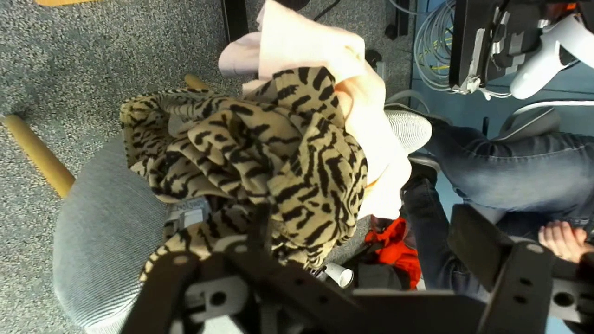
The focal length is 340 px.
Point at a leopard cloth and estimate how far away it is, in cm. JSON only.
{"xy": [262, 149], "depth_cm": 16.1}
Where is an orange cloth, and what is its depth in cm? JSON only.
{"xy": [397, 255], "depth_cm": 175.7}
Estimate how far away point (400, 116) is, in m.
0.308
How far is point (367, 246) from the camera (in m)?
1.835
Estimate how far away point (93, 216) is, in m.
0.346
